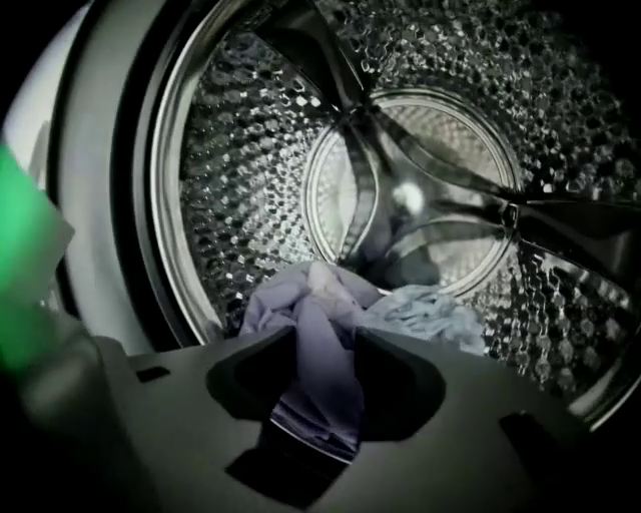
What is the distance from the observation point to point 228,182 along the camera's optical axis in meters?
0.225

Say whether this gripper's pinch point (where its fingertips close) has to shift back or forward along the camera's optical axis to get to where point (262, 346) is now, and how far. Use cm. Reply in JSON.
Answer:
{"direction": "back", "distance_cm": 4.0}

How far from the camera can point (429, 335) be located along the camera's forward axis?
0.502 feet

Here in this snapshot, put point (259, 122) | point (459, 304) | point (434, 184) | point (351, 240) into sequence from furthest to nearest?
point (351, 240)
point (434, 184)
point (259, 122)
point (459, 304)

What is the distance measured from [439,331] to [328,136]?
482 millimetres

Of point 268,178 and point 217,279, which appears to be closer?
point 217,279

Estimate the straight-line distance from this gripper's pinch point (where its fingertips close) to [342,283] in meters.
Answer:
0.142

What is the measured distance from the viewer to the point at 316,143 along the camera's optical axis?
0.355m

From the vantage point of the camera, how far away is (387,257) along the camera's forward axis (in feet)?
1.207

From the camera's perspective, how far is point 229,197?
233 millimetres

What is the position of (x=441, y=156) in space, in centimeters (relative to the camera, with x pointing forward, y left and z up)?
(24.7, -25.2, 21.5)

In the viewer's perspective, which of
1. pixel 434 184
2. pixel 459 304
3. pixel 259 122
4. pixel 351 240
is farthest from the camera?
pixel 351 240

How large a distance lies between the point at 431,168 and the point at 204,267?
470 millimetres

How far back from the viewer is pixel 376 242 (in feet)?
1.271

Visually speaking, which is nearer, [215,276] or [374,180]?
[215,276]

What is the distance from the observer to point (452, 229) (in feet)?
0.908

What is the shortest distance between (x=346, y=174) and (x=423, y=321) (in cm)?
36.6

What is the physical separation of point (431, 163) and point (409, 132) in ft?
0.282

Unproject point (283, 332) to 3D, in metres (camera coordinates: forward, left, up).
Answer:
(0.087, 0.026, -0.048)

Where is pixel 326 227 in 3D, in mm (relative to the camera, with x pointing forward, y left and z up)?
(436, -2, 80)

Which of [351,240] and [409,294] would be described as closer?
[409,294]

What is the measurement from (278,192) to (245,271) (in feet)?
0.643

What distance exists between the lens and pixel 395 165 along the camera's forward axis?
1.023ft

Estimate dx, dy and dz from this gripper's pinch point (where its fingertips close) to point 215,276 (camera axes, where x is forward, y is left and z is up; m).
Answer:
(0.095, 0.160, 0.021)

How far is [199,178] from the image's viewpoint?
0.589 feet

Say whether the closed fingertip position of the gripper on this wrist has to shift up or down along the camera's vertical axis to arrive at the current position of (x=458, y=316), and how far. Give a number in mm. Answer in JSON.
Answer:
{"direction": "down", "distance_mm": 28}

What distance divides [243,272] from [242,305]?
5.8 centimetres
